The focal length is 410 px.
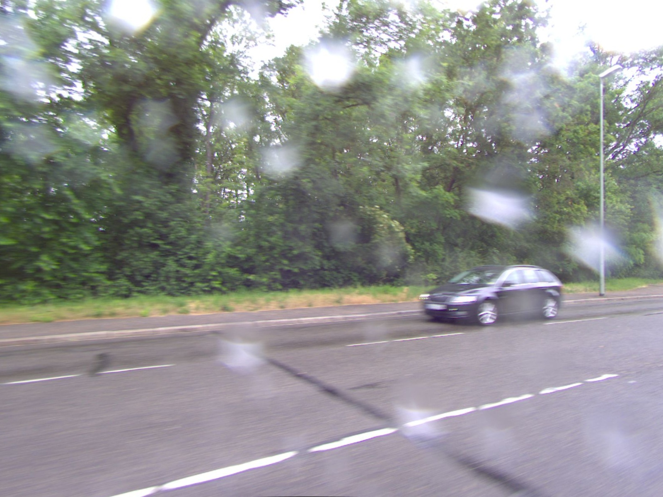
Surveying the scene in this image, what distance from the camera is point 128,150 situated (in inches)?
512

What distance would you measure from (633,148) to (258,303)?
117 ft

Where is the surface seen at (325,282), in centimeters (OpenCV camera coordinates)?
(-24, 118, 1467)

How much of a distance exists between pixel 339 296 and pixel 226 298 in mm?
3607

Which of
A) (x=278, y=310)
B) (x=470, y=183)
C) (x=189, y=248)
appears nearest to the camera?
(x=278, y=310)

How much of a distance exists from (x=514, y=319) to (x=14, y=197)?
12768mm

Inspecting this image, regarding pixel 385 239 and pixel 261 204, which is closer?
pixel 261 204

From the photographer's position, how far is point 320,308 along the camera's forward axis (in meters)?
10.8

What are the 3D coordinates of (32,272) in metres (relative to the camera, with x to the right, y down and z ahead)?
(-8.49, 0.66, 11.11)

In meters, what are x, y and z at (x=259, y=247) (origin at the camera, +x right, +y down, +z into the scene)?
(-2.58, -0.02, 14.41)

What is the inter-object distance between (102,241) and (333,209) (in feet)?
28.9

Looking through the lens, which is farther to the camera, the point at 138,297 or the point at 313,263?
the point at 313,263

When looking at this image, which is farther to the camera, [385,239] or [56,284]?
[385,239]

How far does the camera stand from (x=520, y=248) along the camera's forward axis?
2816cm

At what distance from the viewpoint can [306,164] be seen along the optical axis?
12.2 meters

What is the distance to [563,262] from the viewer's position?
2584 centimetres

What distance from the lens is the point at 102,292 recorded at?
10263 mm

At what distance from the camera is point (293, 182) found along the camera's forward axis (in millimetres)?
15542

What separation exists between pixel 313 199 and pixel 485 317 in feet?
24.6

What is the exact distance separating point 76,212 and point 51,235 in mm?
1101

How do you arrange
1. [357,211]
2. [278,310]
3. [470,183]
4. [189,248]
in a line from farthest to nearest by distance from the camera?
[470,183]
[357,211]
[189,248]
[278,310]

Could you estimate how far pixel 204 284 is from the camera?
536 inches

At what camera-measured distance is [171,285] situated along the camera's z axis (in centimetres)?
1365
